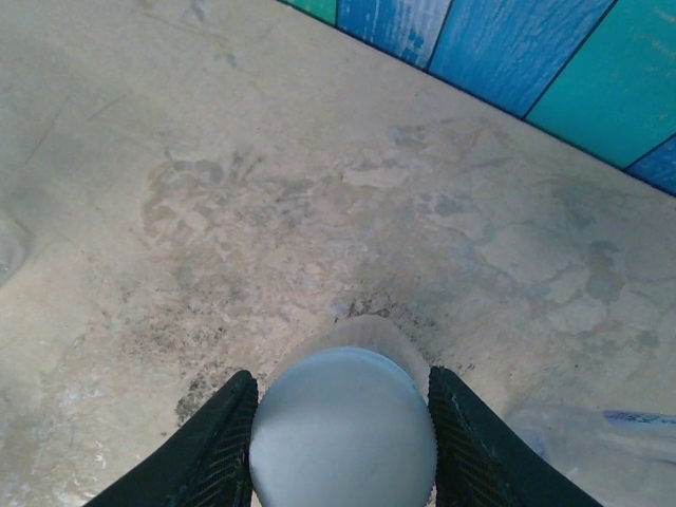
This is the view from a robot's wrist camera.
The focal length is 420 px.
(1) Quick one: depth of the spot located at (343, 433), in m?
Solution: 0.080
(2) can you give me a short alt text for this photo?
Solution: a black ribbed gripper holds a round, pale-topped object above a stained concrete surface, with clear plastic items nearby.
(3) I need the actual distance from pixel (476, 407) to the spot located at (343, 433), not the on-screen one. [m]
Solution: 0.026
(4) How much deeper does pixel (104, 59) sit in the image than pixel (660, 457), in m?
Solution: 0.198
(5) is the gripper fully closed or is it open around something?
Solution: open around something
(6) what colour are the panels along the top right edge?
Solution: they're mostly blue and teal green, with a pale whitish patch.
